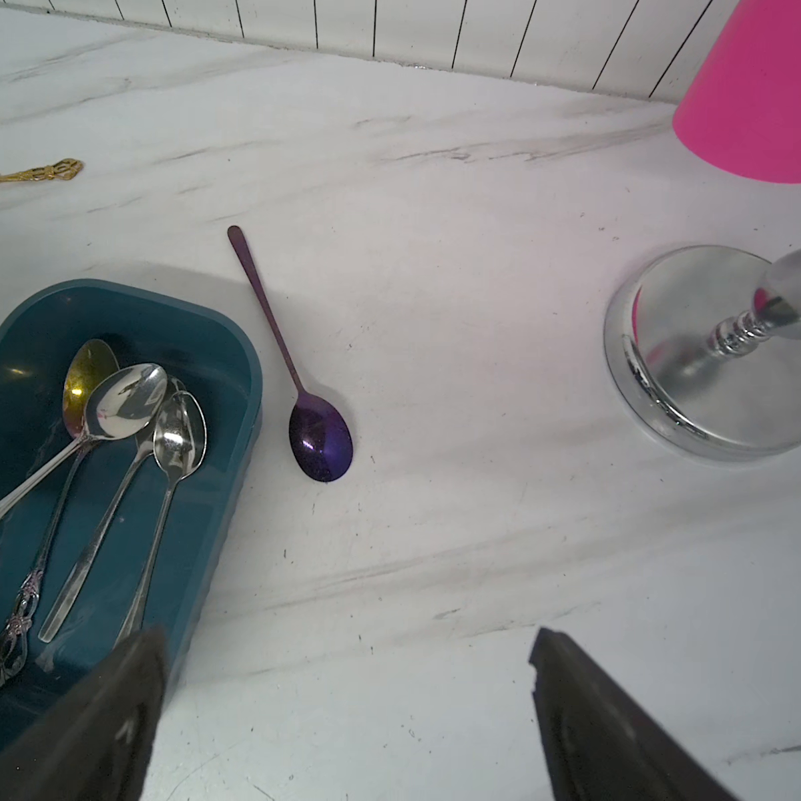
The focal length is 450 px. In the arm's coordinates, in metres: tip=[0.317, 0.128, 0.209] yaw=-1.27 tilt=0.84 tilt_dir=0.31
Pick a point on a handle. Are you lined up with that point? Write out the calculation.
Handle: at (234, 231)
Where the gripper would land if it went straight down: (350, 612)
Offset right in the picture ≈ -0.096 m
Offset up in the picture ≈ 0.261 m
Picture right, in the arm's axes = (cos(yaw), sin(yaw)) = (cos(-1.27), sin(-1.27)) = (0.296, -0.955)
Picture up, in the arm's axes = (-sin(yaw), cos(yaw)) = (0.955, 0.296)
Move = offset right × picture right + offset up × picture up = -0.096 × (0.296, -0.955) + 0.261 × (0.955, 0.296) = (0.221, 0.169) m
New position = tip + move = (0.317, 0.128) + (0.221, 0.169) = (0.538, 0.297) m
Length of the move = √(0.221² + 0.169²) = 0.278 m
Lined up (within 0.02 m)? 0.278 ≥ 0.02, so no
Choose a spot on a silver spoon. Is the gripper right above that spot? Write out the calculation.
Silver spoon: at (127, 398)
Where the gripper would land if it went straight down: (350, 612)
Offset right in the picture ≈ -0.143 m
Offset up in the picture ≈ 0.117 m
Picture right, in the arm's axes = (cos(yaw), sin(yaw)) = (cos(-1.27), sin(-1.27)) = (0.296, -0.955)
Picture up, in the arm's axes = (-sin(yaw), cos(yaw)) = (0.955, 0.296)
Move = offset right × picture right + offset up × picture up = -0.143 × (0.296, -0.955) + 0.117 × (0.955, 0.296) = (0.069, 0.171) m
New position = tip + move = (0.317, 0.128) + (0.069, 0.171) = (0.386, 0.299) m
Length of the move = √(0.069² + 0.171²) = 0.184 m
Lined up (within 0.02 m)? 0.184 ≥ 0.02, so no
